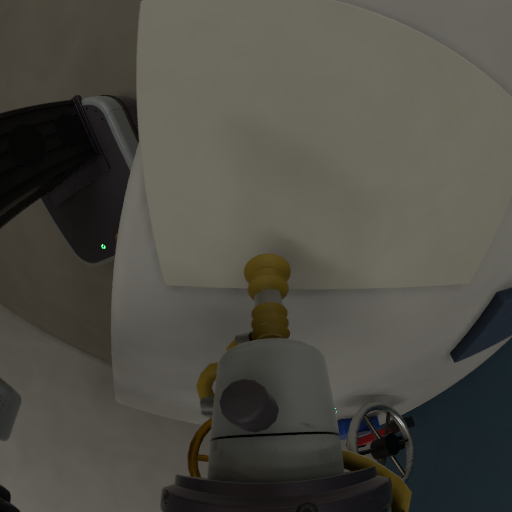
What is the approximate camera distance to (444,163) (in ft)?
0.42

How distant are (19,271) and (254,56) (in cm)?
208.8

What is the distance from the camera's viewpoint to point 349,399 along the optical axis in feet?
1.36

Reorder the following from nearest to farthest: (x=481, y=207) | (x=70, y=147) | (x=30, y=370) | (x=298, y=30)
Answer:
(x=298, y=30) → (x=481, y=207) → (x=70, y=147) → (x=30, y=370)

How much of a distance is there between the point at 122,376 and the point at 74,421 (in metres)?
1.96

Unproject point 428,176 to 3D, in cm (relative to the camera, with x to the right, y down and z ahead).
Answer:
(13.0, -6.0, 13.6)

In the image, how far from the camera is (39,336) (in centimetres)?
152.0

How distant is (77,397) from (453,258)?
2482mm

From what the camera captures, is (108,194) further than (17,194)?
Yes

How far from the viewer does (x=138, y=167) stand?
142 mm

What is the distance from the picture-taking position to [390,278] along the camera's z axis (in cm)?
19.4

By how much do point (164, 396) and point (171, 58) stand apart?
1.637 feet

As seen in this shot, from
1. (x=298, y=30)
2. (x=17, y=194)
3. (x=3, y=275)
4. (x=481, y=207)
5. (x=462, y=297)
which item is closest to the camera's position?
(x=298, y=30)

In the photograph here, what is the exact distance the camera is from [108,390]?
1607 mm

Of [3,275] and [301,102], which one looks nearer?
[301,102]

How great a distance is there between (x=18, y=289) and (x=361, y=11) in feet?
7.96

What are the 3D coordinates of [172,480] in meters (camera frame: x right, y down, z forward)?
(-0.705, 1.896, 1.243)

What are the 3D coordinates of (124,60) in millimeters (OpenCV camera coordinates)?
(-490, -728, 559)

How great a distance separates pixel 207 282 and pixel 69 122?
0.65 metres

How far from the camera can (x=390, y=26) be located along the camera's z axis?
7.6 cm

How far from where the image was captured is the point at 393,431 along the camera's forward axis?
0.40m

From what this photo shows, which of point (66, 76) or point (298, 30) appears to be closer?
point (298, 30)

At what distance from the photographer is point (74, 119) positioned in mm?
439
